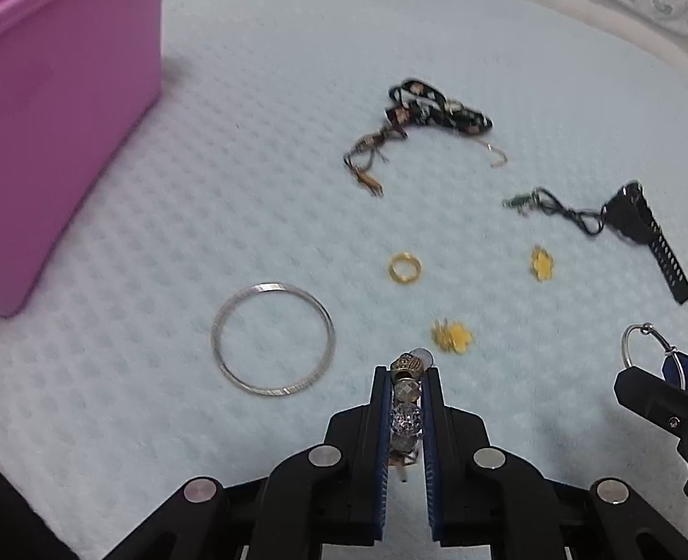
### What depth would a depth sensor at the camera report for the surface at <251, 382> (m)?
0.216

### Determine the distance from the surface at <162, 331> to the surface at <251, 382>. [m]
0.065

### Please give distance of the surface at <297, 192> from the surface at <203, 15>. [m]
0.480

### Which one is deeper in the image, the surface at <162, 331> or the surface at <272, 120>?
surface at <272, 120>

